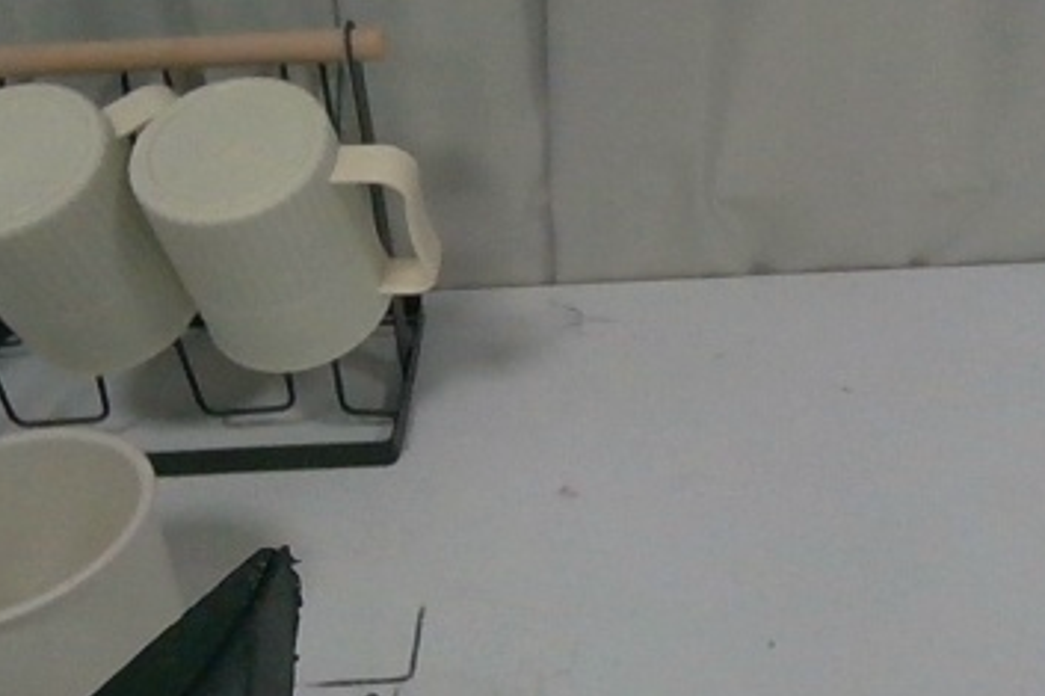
Pushing the cup from its left side in the image, would it travel toward the middle or the edge of the photo?
A: the edge
B: the middle
B

If the hand sits mid-frame, which side of it, left or right, has more room to spare because of the cup?
A: left
B: right
B

